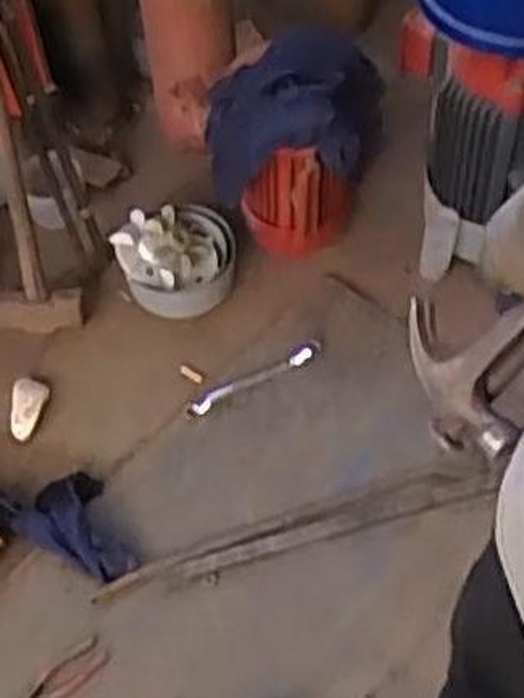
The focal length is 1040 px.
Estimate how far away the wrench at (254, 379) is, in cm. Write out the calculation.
Edge pixels: (187, 412), (320, 347)
Physical span parallel to the image plane: about 23.9 cm
Apparent span = sqrt((320 - 187)^2 + (412 - 347)^2) = 148 px
Depth = focal length * physical span / apparent span = 1040 * 23.9 / 148 = 167.9 cm
